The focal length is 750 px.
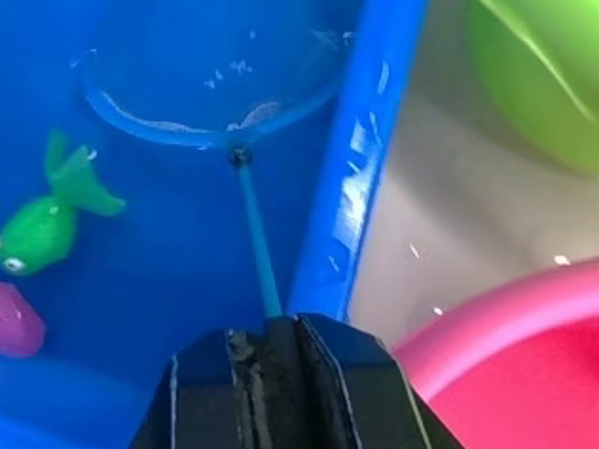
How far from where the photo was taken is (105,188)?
18.5cm

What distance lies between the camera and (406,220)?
193 millimetres

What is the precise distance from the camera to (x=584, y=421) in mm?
177

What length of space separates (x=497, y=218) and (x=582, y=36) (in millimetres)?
81

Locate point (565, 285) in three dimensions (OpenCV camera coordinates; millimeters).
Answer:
(43, 10, 124)

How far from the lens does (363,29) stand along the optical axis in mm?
132

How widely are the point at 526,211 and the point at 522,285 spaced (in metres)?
0.072

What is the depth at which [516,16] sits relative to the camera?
0.123 meters

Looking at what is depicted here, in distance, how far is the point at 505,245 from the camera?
0.193 meters

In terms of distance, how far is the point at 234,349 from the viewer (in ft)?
0.256

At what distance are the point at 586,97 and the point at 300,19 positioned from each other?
8.8 centimetres

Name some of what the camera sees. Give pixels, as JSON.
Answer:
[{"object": "net", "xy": [209, 99]}]

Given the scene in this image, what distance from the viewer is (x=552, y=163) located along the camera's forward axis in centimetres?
19.4

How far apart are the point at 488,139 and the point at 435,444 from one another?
0.139 m

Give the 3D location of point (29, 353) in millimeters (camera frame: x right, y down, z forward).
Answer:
(-69, 33, 181)
